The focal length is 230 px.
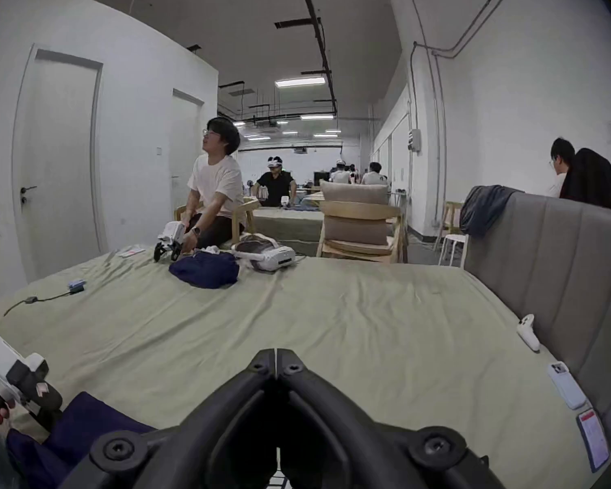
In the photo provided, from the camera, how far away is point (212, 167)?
138.3cm

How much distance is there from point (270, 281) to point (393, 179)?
569.3 centimetres

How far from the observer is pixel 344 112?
25.019ft

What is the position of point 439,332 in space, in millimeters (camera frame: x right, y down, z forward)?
(347, 218, 504)

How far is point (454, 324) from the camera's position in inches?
21.03

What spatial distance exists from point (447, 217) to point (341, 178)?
8.381 ft

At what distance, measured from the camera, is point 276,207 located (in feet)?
10.539

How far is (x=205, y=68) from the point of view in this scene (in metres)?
2.949

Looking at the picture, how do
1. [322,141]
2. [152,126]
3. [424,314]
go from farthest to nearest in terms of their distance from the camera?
[322,141] > [152,126] > [424,314]

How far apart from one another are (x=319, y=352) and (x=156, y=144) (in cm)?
299.4

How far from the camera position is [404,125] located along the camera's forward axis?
4.235m

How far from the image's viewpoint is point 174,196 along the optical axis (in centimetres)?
283.4

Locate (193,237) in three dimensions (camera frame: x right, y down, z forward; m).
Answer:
(-0.569, -0.036, 1.082)

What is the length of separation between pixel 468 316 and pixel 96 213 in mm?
2741

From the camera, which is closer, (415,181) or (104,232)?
(104,232)

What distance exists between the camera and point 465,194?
119.64 inches

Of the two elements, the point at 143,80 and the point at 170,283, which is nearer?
the point at 170,283

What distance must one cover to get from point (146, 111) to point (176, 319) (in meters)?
2.778

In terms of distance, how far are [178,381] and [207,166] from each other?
1.384m

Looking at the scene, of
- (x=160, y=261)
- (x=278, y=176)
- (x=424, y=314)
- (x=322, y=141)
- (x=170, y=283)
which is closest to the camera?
(x=424, y=314)

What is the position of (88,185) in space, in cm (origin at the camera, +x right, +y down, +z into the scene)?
(-202.9, -59.0, 148.1)

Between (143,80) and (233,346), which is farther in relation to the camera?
(143,80)

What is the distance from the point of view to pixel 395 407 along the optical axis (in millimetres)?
307
